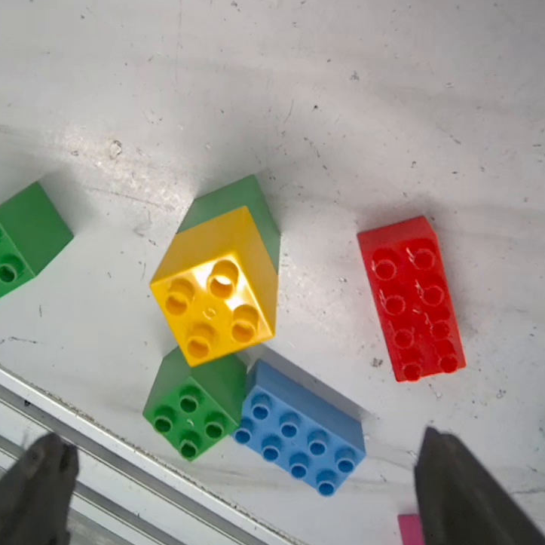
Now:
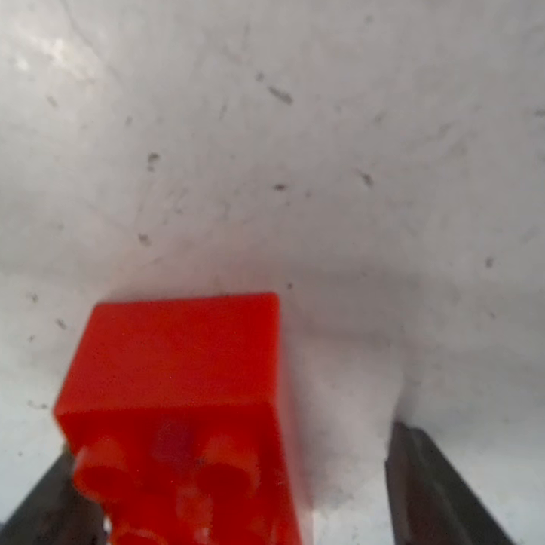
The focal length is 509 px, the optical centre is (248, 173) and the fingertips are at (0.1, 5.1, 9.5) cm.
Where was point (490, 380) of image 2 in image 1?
[530, 254]
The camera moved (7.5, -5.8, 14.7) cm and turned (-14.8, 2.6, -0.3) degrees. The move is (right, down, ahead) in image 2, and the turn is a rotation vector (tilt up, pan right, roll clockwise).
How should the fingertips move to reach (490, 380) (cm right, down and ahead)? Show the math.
Match in image 1: (530, 254)
Lens distortion: small
Corrected for the turn = (530, 254) rotated by (14.8, -2.6, 0.3) degrees = (498, 123)
Shift in y = 123 − 380 = -257 px
Pixels from centre = 123 − 173 = -50 px
Depth = (focal length × move down − pixels from centre × move ahead) ÷ shift = (509 × (-5.8) − (-50) × 14.7) ÷ (-257) = (-2952.2 − (-735)) ÷ (-257) = -2217.2 ÷ (-257) = 8.6 cm
Right of the camera ≈ 4.1 cm
Down from the camera ≈ 3.3 cm
From the fingertips = (right, down, depth) − fingertips = (4.1, 3.3, 8.6) − (0.1, 5.1, 9.5) = (4.0, -1.8, -0.9) cm
If I closed now, would that point be between the fingertips? no
